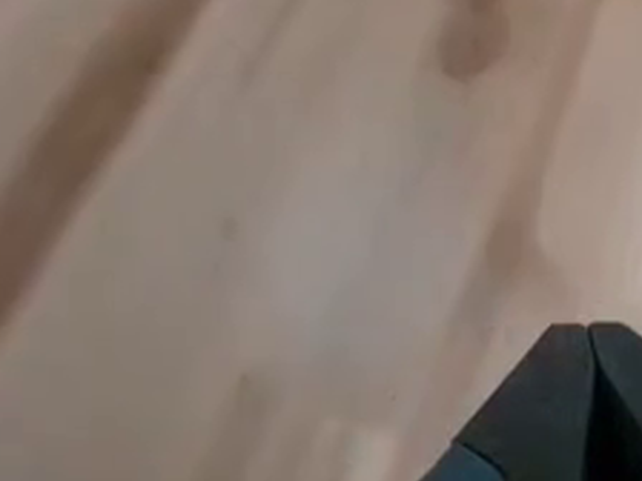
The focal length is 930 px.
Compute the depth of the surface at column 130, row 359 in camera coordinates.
21.2 cm

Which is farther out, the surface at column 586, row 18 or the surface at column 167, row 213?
the surface at column 586, row 18

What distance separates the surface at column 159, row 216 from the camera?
22.3 cm

